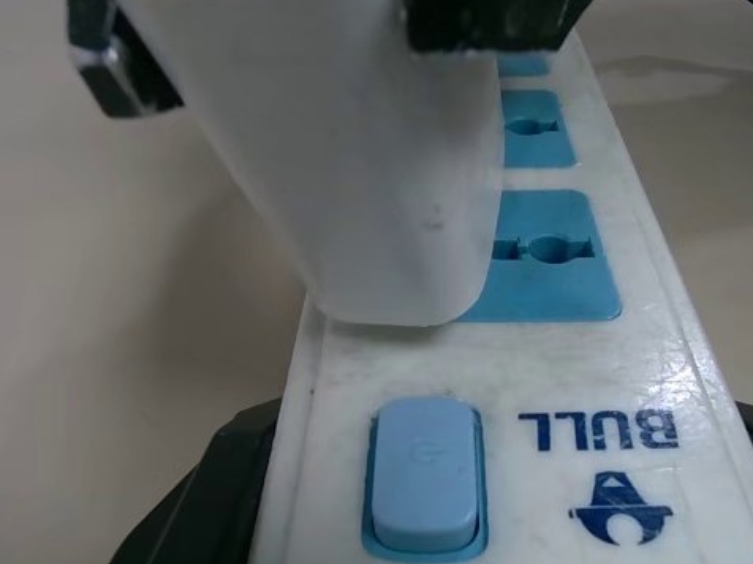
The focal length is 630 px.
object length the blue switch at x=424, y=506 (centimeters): 1.8
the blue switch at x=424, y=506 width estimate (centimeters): 1.2
